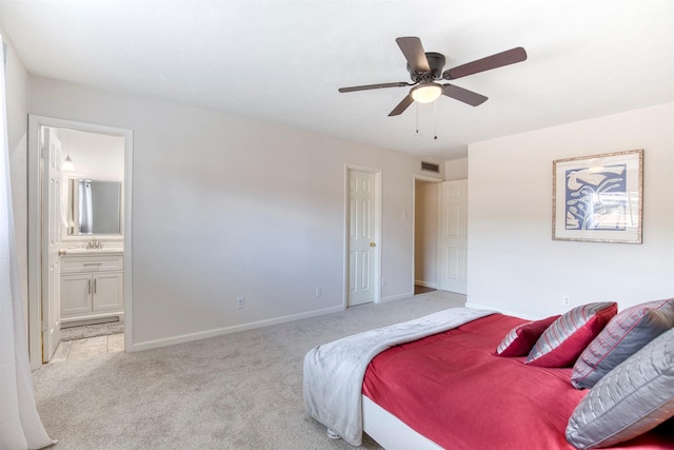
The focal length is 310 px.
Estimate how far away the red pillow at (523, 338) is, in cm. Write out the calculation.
Opposite edges: (494, 354), (560, 315)
Physical size ~ 39.7 cm
Size in pixels = sqrt((560 - 494)**2 + (354 - 315)**2) = 77 px
Depth = focal length * physical size / size in pixels = 310 * 39.7 / 77 = 159.8 cm
